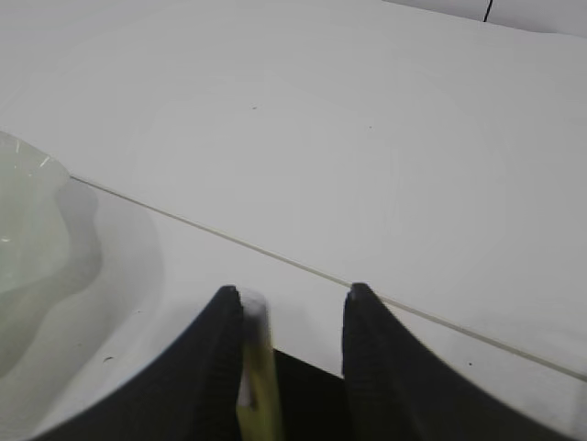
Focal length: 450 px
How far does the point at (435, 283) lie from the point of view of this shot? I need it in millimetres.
Close to 299 mm.

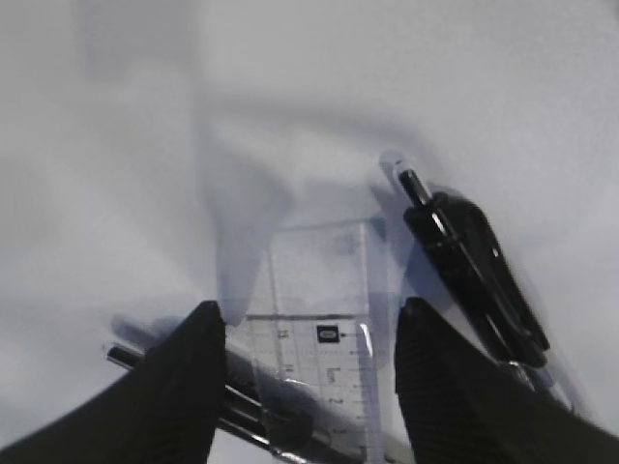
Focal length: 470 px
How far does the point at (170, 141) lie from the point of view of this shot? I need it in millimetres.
Close to 115 mm.

